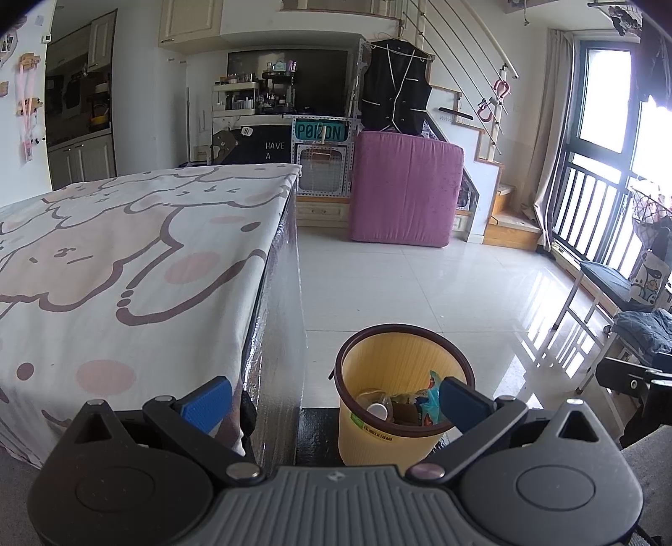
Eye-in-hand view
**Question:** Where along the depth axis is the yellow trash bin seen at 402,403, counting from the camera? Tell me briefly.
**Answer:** 59.4 centimeters.

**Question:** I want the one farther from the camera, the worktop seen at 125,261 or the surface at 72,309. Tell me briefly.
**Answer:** The worktop seen at 125,261, I'd say.

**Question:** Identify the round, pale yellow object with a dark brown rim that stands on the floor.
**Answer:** It is a trash bin.

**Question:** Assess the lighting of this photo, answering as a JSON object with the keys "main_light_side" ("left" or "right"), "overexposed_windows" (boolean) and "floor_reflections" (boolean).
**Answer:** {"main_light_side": "right", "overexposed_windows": true, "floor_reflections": true}

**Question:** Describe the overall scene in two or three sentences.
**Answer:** This is a bright home interior with a glossy tiled floor, a staircase at the back and tall glass doors on the right. A surface covered with a cartoon-patterned cloth fills the left side, and an open bin with some rubbish in it stands on the floor near the middle. Black gripper fingers with blue pads reach in from the bottom of the view.

